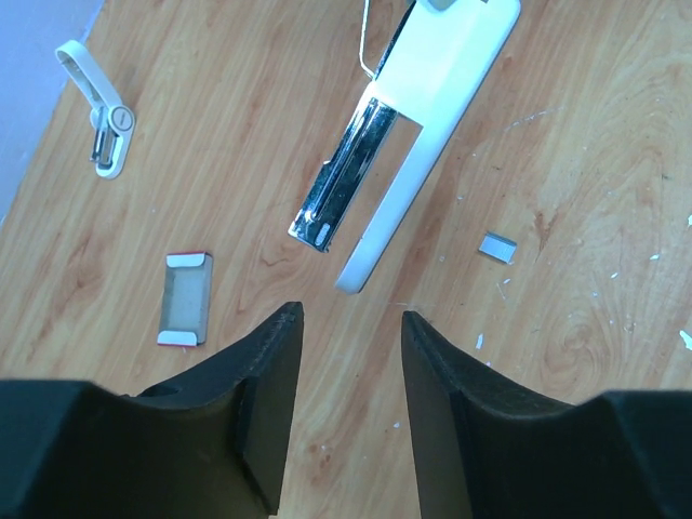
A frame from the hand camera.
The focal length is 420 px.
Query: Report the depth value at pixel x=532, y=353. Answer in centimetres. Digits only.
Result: 23.2
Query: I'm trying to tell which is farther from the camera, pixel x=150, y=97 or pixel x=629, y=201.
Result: pixel x=150, y=97
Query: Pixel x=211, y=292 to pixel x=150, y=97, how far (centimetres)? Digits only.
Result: 20.9
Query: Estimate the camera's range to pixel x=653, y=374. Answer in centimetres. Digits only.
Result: 20.9
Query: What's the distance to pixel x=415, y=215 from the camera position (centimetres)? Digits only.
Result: 27.3
